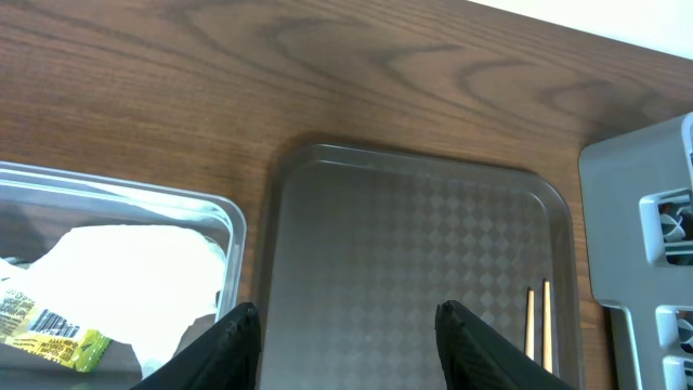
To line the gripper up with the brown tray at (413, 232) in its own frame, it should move 0.059 metres right and 0.100 metres down.
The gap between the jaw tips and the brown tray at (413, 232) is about 0.234 metres.
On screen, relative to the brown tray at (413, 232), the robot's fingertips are lower.
